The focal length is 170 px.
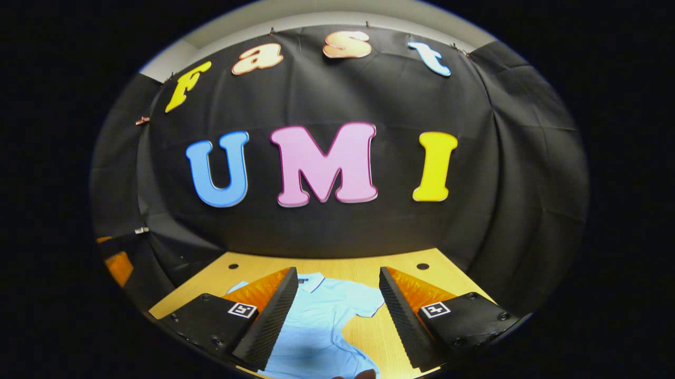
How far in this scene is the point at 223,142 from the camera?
0.520 metres

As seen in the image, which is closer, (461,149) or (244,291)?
(244,291)

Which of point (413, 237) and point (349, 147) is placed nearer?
point (349, 147)

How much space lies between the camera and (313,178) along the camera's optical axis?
0.577 m

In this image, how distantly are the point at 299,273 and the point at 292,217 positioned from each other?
258 millimetres

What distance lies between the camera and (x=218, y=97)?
481 mm

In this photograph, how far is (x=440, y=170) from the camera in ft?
1.870

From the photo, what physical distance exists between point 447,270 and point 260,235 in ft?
2.508

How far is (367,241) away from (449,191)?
0.419m

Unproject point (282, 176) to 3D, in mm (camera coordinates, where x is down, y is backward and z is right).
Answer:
(-72, -571, -197)

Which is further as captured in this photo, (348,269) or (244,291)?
(348,269)

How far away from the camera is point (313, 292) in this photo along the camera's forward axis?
1.517ft

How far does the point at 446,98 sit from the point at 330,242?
0.848m

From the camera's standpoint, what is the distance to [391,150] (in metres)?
0.563

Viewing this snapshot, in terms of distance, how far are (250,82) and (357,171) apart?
60.9 centimetres

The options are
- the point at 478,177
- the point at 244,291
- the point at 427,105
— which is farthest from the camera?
the point at 478,177

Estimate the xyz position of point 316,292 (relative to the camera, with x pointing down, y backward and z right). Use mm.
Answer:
(369, -466, -72)

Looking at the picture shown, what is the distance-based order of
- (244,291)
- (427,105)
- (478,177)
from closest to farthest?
(244,291)
(427,105)
(478,177)

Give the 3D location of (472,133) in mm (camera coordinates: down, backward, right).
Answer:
(-303, -522, 590)

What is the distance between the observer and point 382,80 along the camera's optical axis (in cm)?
48.5

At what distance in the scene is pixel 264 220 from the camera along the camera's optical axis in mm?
618

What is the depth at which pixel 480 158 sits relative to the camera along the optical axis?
54.7cm

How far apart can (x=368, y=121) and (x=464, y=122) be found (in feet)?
1.458
